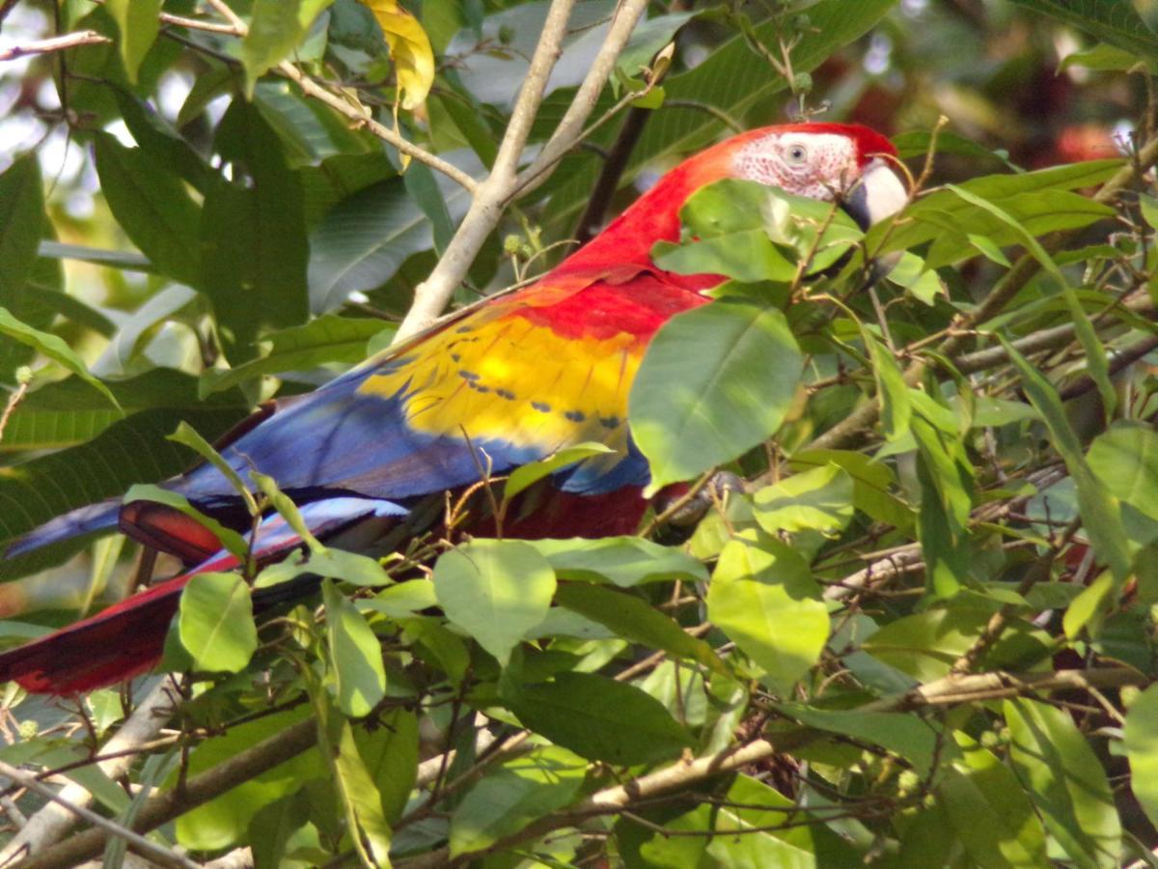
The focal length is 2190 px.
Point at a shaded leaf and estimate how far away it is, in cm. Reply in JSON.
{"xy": [711, 387], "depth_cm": 117.1}
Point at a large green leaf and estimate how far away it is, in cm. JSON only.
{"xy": [253, 232], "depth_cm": 173.4}
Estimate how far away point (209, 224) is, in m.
1.731
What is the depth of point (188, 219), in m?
1.778
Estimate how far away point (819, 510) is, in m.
1.239
